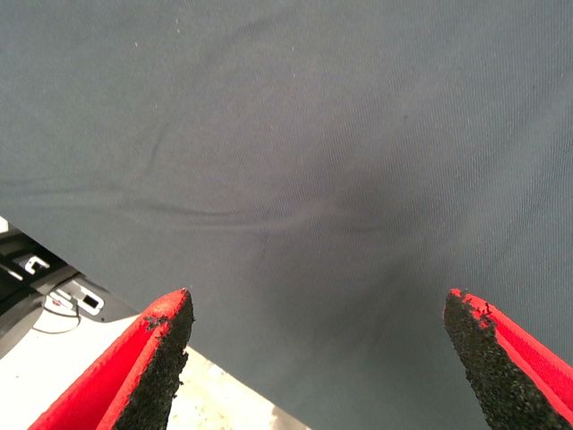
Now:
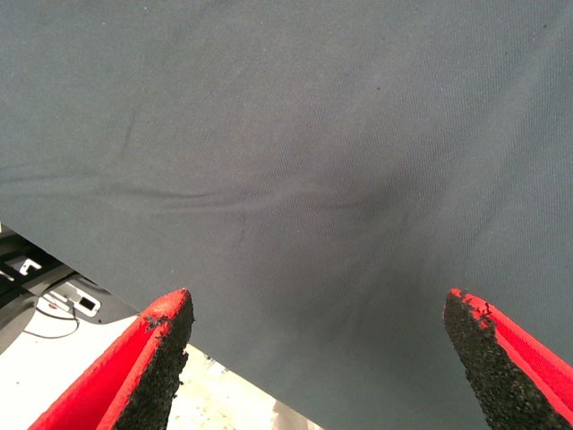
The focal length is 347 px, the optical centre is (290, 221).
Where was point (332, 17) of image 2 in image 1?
[363, 46]
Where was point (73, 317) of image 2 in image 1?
[76, 314]
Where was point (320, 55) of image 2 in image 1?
[350, 83]
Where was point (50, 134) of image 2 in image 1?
[77, 149]
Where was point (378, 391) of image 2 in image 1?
[389, 410]
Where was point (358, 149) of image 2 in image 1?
[382, 174]
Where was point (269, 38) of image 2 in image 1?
[299, 64]
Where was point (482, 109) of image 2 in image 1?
[507, 140]
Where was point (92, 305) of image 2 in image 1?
[95, 303]
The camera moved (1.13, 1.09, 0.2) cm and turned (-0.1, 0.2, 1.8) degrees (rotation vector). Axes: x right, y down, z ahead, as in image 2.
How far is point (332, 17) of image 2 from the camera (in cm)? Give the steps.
In image 1: (363, 46)
Lens distortion: small
With the camera's turn undone = (363, 46) rotated by (0.1, -0.2, -1.8) degrees = (356, 43)
Parallax in y = 43 - 17 = 26 px
Pixels from centre = 43 - 221 = -178 px
Depth = (focal length * move down - pixels from centre * move ahead) / parallax = (347 * 1.09 - (-178) * 0.2) / 26 = (378.23 - (-35.6)) / 26 = 413.83 / 26 = 15.9 cm
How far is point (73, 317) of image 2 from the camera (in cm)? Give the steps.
In image 1: (76, 314)
Lens distortion: small
With the camera's turn undone = (76, 314) rotated by (0.1, -0.2, -1.8) degrees = (77, 320)
Parallax in x = 77 - 73 = 4 px, too small to triangulate
Depth ~ 100.5 cm
